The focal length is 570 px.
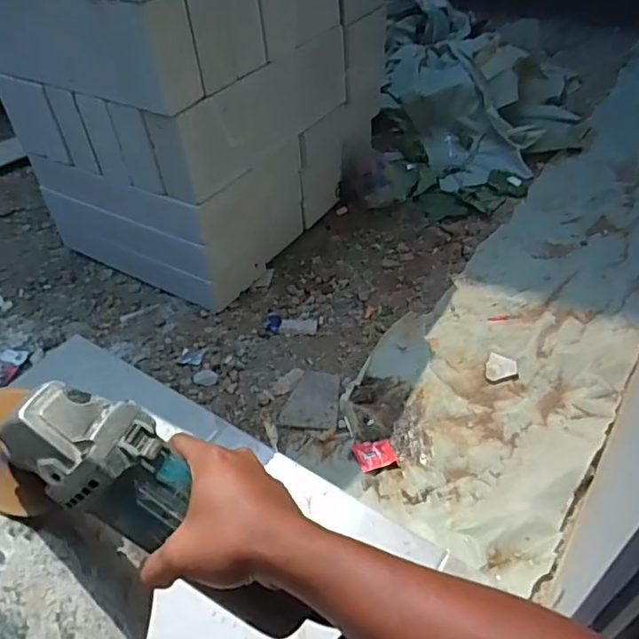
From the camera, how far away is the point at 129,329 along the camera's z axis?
137.5cm

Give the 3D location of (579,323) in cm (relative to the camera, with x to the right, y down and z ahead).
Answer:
(57.4, 0.9, 126.7)

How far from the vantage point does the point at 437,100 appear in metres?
1.868

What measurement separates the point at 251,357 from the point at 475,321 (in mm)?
515

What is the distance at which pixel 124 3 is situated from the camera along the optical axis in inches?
38.39

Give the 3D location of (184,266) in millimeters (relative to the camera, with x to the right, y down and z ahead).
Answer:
(-319, -124, 1351)

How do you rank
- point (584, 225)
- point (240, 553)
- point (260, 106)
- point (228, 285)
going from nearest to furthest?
1. point (240, 553)
2. point (260, 106)
3. point (228, 285)
4. point (584, 225)

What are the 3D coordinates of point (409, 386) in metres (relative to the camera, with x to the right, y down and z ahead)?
(0.188, 0.140, 1.198)

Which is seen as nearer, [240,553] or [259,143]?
[240,553]

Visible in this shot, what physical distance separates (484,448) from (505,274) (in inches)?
20.52

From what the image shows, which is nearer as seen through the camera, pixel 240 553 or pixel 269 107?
pixel 240 553

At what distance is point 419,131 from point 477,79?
0.237 metres

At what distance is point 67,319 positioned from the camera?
141.0cm

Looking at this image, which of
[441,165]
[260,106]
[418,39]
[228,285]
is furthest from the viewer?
[418,39]

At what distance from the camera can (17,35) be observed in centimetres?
117.4

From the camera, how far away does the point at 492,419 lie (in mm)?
1133

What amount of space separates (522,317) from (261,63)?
79.7 centimetres

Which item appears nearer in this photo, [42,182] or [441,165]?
[42,182]

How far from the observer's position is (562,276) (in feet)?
4.577

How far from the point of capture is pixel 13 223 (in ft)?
5.739

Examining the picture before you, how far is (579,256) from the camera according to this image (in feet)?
4.751

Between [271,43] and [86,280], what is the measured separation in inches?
30.39

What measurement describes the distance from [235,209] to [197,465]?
971 mm
